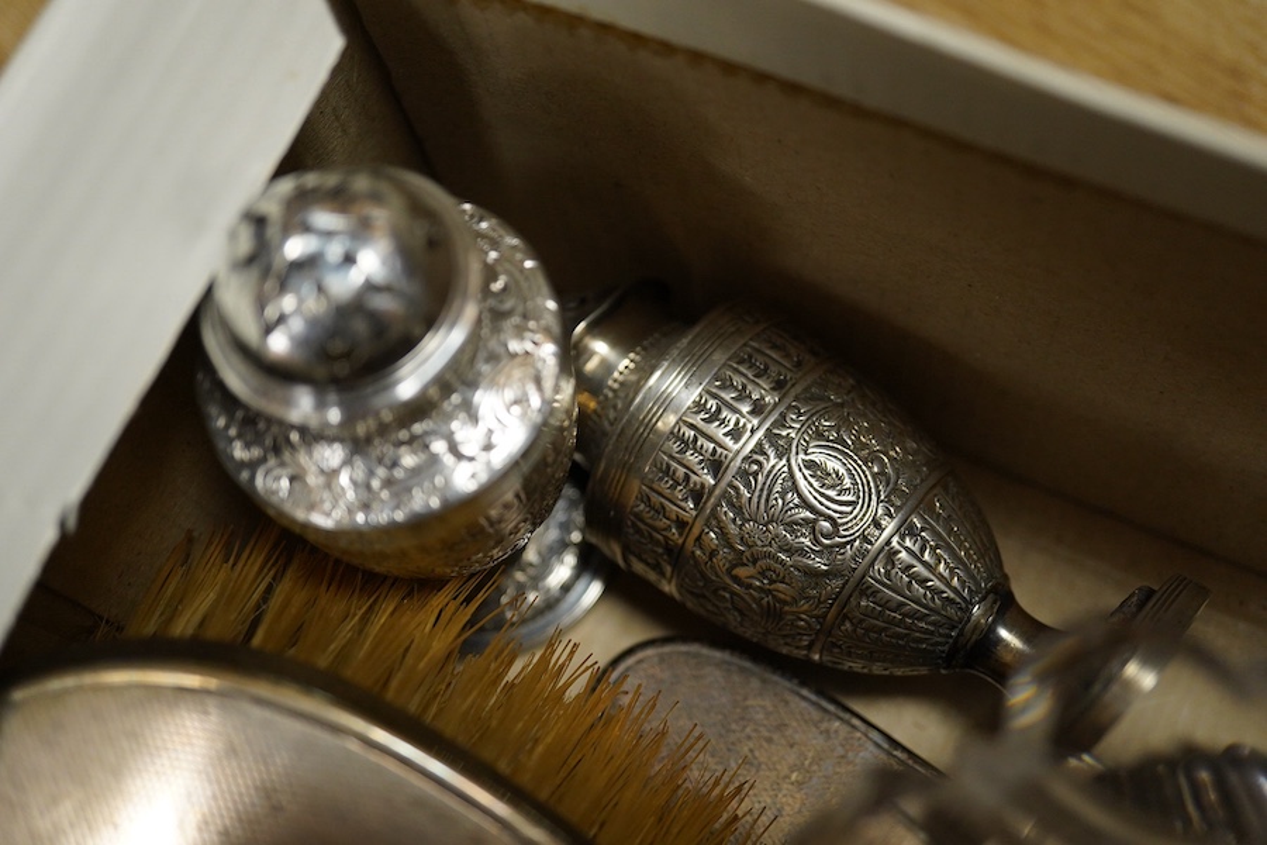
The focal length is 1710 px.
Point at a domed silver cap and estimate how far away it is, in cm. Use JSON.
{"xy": [345, 297], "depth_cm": 19.7}
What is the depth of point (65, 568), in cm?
23.1
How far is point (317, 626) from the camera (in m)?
0.235
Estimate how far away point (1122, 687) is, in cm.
21.2
